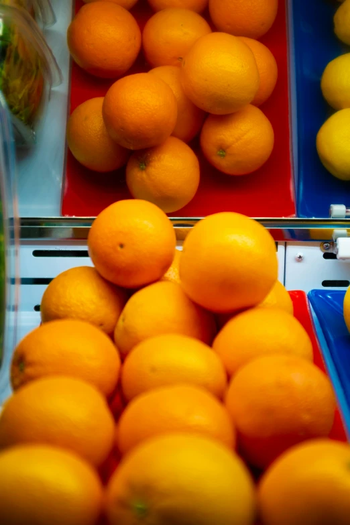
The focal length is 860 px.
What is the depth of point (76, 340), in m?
0.602
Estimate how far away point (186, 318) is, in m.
0.659
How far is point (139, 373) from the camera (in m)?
0.588
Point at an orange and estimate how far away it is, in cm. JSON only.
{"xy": [173, 416], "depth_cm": 52.5}
